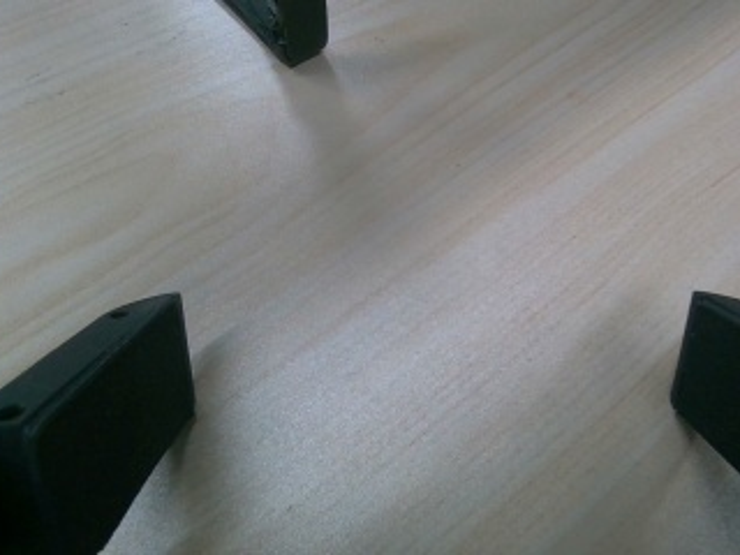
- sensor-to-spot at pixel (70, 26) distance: 0.178 m
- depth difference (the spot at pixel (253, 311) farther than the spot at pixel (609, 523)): 0.023 m
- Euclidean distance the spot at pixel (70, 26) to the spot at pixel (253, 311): 0.131 m
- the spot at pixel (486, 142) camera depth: 0.155 m
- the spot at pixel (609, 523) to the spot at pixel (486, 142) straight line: 0.108 m
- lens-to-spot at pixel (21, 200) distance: 0.145 m
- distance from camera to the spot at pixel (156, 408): 0.082 m
